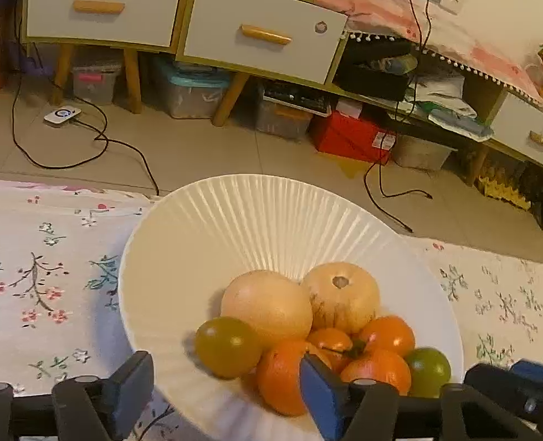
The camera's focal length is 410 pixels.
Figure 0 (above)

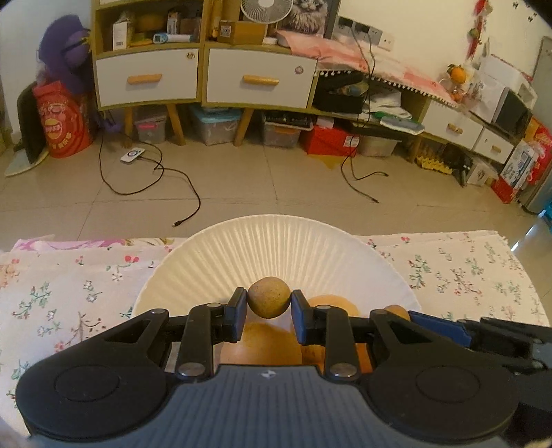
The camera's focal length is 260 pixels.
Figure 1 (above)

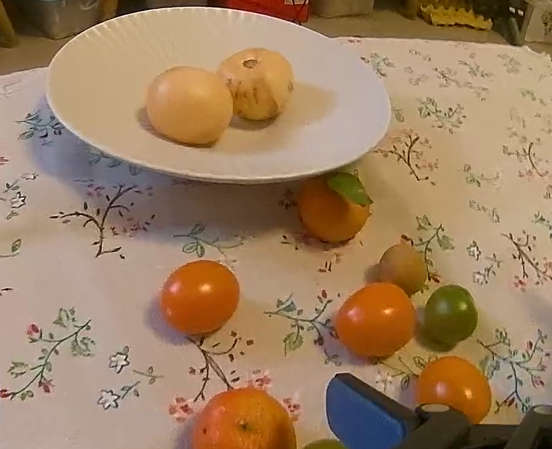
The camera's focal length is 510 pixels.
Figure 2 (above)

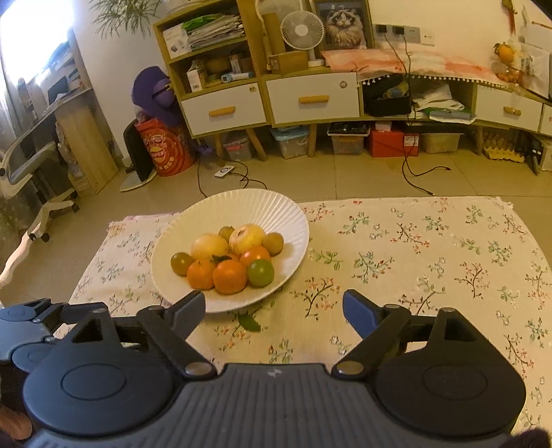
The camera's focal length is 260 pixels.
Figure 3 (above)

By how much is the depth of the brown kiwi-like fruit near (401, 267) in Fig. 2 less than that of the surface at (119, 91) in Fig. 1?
41.2 cm
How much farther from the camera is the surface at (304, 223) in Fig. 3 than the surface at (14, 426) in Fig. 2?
14.2 cm
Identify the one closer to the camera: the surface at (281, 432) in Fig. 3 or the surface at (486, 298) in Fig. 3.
the surface at (281, 432) in Fig. 3
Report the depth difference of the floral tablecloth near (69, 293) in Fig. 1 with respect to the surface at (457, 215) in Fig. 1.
-76.4 cm
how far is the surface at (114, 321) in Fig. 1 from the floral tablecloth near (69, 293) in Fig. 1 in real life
5.6 cm
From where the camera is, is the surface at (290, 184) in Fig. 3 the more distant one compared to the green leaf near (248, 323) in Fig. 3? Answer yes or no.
yes
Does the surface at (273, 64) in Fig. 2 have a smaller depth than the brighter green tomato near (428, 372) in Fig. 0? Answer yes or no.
no
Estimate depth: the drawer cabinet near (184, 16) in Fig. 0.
84.9 cm
